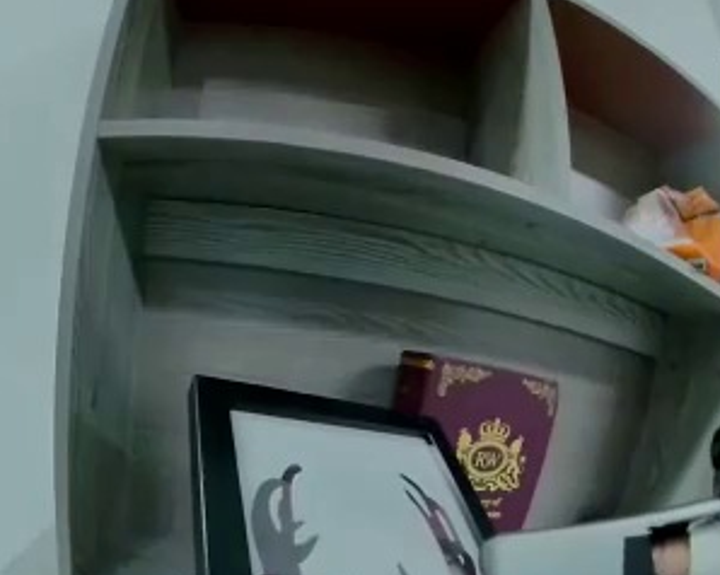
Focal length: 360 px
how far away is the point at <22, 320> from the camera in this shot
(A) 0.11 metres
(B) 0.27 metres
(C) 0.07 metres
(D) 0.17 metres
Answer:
B
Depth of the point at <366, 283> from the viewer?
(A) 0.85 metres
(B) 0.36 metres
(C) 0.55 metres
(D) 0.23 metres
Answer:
B
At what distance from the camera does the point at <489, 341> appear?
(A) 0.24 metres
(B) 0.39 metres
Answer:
B
